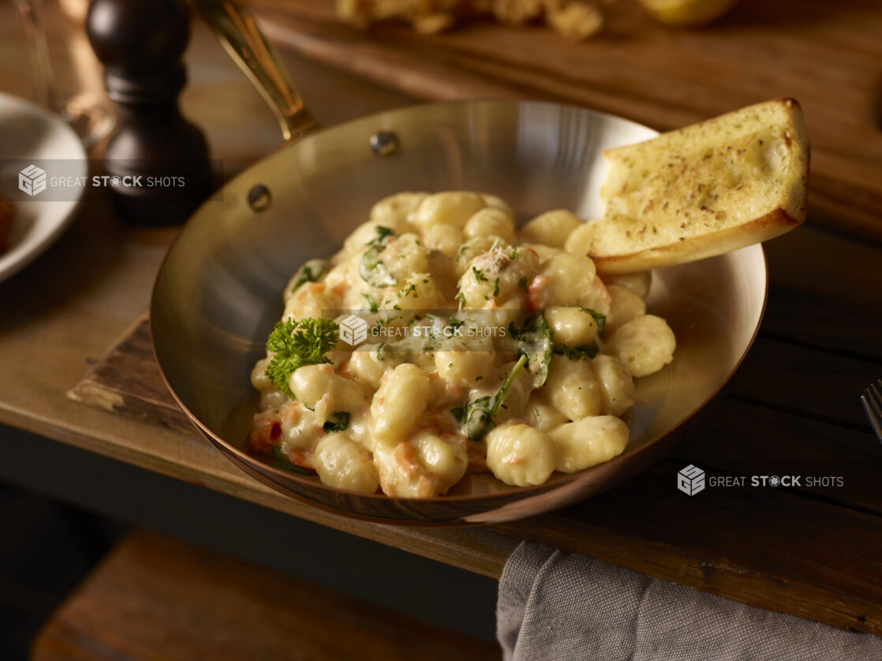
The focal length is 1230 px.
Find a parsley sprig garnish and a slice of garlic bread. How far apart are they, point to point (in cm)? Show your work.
Parsley sprig garnish: pixel (298, 347), depth ≈ 48.0 cm
Slice of garlic bread: pixel (702, 190), depth ≈ 49.2 cm
Difference across the image ≈ 17.1 cm
Depth difference = 49.2 - 48.0 = 1.2 cm
Total distance = √(difference across the image² + depth difference²) = √(17.1² + 1.2²) = 17.1 cm
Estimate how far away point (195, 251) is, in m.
0.539
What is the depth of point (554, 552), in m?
0.462
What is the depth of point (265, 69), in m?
0.577
